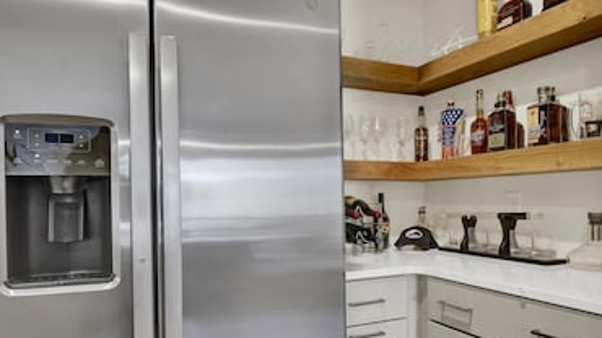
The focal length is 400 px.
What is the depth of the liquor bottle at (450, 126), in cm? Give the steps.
Edges: (452, 101), (449, 158)
True size ≈ 29.5 cm
Size in pixels = √((452 - 449)² + (158 - 101)²) = 57 px
Distance = focal length · true size / size in pixels = 400 · 29.5 / 57 = 207.0 cm
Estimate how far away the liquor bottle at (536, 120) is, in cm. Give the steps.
Edges: (538, 87), (537, 145)
True size ≈ 23.8 cm
Size in pixels = √((538 - 537)² + (145 - 87)²) = 58 px
Distance = focal length · true size / size in pixels = 400 · 23.8 / 58 = 164.1 cm
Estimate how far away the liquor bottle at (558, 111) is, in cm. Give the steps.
Edges: (554, 87), (555, 143)
True size ≈ 22.5 cm
Size in pixels = √((555 - 554)² + (143 - 87)²) = 56 px
Distance = focal length · true size / size in pixels = 400 · 22.5 / 56 = 160.7 cm
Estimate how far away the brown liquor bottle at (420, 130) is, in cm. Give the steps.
Edges: (421, 105), (421, 162)
True size ≈ 31.7 cm
Size in pixels = 162 - 105 = 57 px
Distance = focal length · true size / size in pixels = 400 · 31.7 / 57 = 222.5 cm
